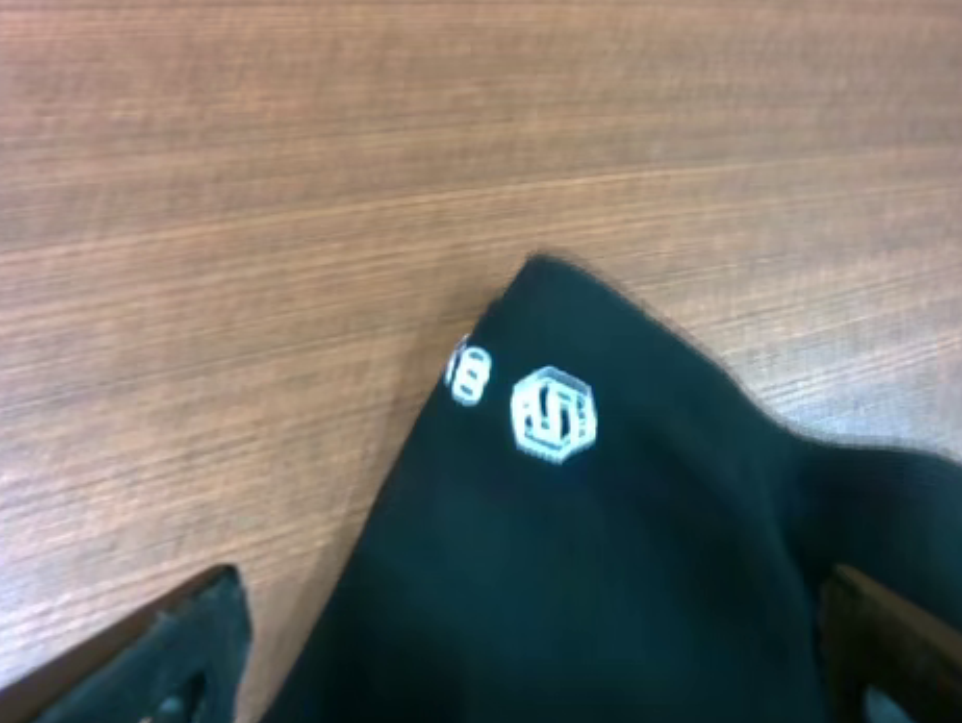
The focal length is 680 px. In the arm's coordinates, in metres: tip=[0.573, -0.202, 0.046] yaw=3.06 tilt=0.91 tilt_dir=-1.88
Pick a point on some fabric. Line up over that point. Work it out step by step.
Fabric: pixel (663, 588)
Spot straight below the gripper: (470, 618)
Offset right in the picture ≈ 0.043 m
Offset up in the picture ≈ 0.007 m
Picture right, in the arm's axes = (cos(yaw), sin(yaw)) = (cos(3.06), sin(3.06)) = (-0.997, 0.082)
Picture up, in the arm's axes = (-sin(yaw), cos(yaw)) = (-0.082, -0.997)
Move = offset right × picture right + offset up × picture up = 0.043 × (-0.997, 0.082) + 0.007 × (-0.082, -0.997) = (-0.043, -0.003) m
New position = tip + move = (0.573, -0.202) + (-0.043, -0.003) = (0.530, -0.205) m
Length of the move = √((-0.043)² + (-0.003)²) = 0.043 m
Already lined up (within 0.02 m)? 0.043 ≥ 0.02, so no
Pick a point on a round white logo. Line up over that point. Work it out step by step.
Round white logo: pixel (554, 417)
Spot straight below the gripper: (470, 618)
Offset right in the picture ≈ 0.017 m
Offset up in the picture ≈ 0.043 m
Picture right, in the arm's axes = (cos(yaw), sin(yaw)) = (cos(3.06), sin(3.06)) = (-0.997, 0.082)
Picture up, in the arm's axes = (-sin(yaw), cos(yaw)) = (-0.082, -0.997)
Move = offset right × picture right + offset up × picture up = 0.017 × (-0.997, 0.082) + 0.043 × (-0.082, -0.997) = (-0.020, -0.041) m
New position = tip + move = (0.573, -0.202) + (-0.020, -0.041) = (0.553, -0.243) m
Length of the move = √((-0.020)² + (-0.041)²) = 0.046 m
Already lined up (within 0.02 m)? 0.046 ≥ 0.02, so no
